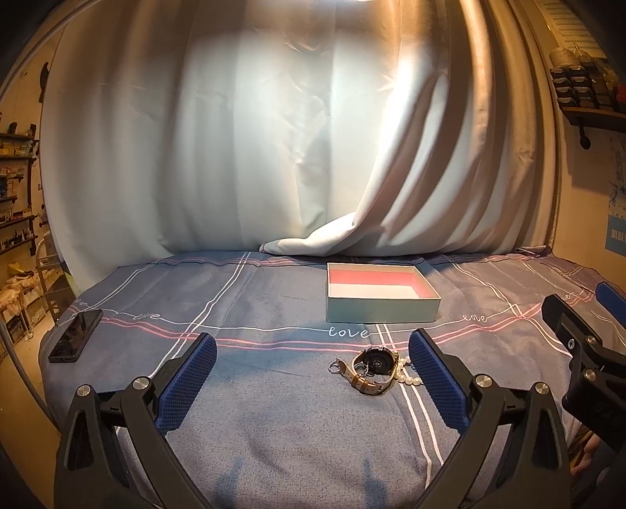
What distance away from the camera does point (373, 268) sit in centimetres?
50.8

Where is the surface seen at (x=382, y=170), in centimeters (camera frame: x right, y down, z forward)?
(14.1, -19.0, 44.9)

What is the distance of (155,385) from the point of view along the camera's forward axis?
0.064 meters

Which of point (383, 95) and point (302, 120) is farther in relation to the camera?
point (302, 120)

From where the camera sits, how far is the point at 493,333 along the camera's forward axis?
0.321 meters

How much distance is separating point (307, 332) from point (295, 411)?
151 millimetres

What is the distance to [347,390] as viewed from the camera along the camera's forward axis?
9.42 inches

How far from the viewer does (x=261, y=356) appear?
11.64 inches

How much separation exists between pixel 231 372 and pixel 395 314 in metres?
0.268

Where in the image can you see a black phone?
(76, 334)

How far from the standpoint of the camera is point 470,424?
4.6 cm

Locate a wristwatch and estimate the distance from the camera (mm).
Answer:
[372,369], 272 mm

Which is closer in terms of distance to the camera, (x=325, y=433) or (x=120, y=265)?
(x=325, y=433)

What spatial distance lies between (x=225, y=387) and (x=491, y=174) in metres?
0.833

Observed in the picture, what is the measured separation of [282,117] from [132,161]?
1.326 feet

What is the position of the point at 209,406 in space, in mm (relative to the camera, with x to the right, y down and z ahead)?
(-108, 149, 203)

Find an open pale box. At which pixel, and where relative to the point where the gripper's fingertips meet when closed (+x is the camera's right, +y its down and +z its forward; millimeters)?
(382, 291), offset (148, 24, 365)

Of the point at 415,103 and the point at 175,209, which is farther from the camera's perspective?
the point at 175,209

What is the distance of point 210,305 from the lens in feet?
1.381

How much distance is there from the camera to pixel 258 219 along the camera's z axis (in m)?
0.639

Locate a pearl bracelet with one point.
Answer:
[407,373]
